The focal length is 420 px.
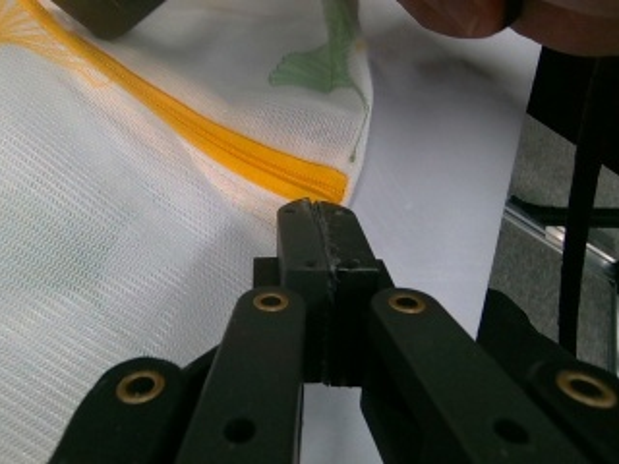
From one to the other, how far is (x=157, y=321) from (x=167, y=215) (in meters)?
0.027

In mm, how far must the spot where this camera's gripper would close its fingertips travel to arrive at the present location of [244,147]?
36

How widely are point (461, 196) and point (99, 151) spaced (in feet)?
0.365

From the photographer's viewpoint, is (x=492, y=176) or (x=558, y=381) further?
(x=492, y=176)

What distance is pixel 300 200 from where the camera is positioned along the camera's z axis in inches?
3.99

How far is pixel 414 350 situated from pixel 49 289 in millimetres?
74

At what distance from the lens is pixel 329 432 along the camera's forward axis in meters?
0.095

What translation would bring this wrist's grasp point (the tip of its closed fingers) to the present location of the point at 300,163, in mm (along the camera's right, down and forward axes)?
(-2, -27, 7)

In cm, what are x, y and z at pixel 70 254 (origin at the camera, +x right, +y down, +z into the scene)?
(-5.3, 0.5, 8.9)

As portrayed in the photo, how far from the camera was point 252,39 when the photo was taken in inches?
5.53

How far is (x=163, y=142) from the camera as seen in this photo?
111 mm

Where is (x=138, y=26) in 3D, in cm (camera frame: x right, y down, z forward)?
(-5.3, -6.4, 12.5)

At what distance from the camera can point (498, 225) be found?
143mm

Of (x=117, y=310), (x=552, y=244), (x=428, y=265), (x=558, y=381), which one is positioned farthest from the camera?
(x=552, y=244)

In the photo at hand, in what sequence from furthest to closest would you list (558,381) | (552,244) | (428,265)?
(552,244) > (428,265) > (558,381)

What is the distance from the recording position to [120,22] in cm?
11.4

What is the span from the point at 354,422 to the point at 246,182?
6.6 cm

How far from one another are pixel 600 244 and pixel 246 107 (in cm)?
120.9

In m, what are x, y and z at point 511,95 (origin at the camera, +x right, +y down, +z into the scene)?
(0.082, -0.055, 0.178)

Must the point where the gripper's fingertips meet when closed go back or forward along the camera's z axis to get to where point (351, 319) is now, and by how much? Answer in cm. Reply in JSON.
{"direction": "back", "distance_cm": 3.4}

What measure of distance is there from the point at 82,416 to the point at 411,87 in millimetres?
148

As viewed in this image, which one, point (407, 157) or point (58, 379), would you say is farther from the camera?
point (407, 157)

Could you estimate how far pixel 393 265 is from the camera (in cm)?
12.1

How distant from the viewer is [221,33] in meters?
0.136

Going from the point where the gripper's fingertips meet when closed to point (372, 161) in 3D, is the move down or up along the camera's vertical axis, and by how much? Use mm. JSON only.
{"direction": "up", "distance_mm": 30}

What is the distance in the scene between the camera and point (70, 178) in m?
0.096

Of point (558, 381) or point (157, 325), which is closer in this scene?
point (558, 381)
